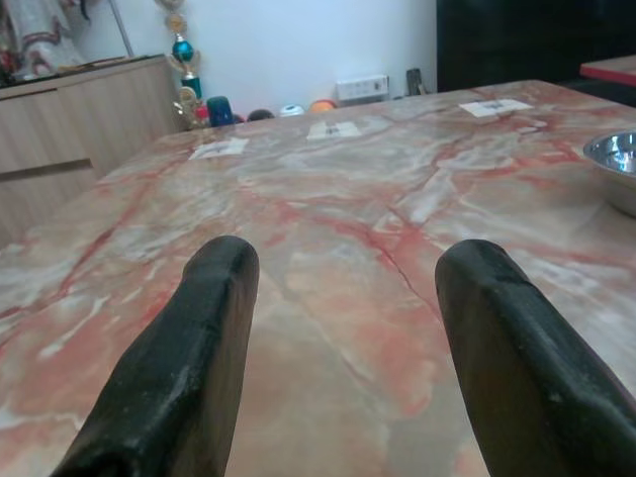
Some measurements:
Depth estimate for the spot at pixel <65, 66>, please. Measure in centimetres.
~110.9 cm
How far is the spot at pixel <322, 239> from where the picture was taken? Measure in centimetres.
~39.2 cm
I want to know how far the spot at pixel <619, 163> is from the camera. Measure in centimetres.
~38.0 cm
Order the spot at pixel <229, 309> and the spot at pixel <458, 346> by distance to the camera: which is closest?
The spot at pixel <229, 309>
